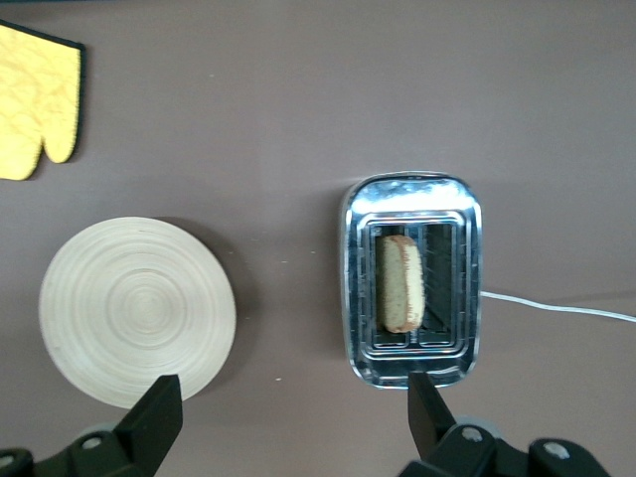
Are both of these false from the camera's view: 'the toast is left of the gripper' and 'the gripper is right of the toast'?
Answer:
yes
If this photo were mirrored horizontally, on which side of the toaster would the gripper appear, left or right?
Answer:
right
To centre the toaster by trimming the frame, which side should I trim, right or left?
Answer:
left
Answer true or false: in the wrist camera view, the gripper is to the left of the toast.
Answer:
true
